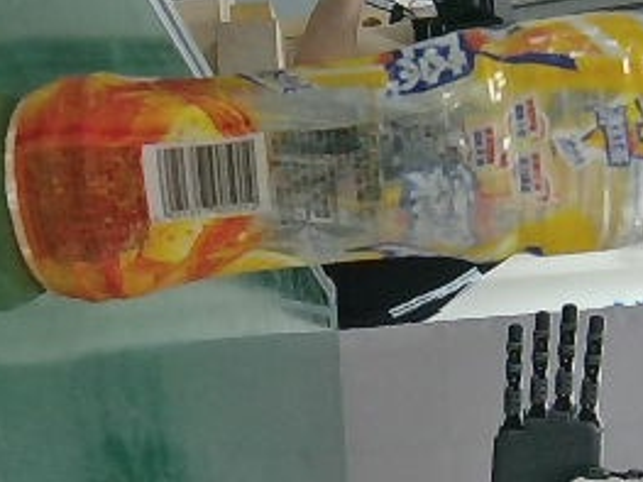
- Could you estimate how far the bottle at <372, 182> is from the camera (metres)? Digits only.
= 0.320
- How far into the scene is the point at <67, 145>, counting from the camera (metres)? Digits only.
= 0.312
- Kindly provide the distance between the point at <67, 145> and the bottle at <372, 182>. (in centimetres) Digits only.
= 8.5
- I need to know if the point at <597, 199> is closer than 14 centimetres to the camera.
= No.
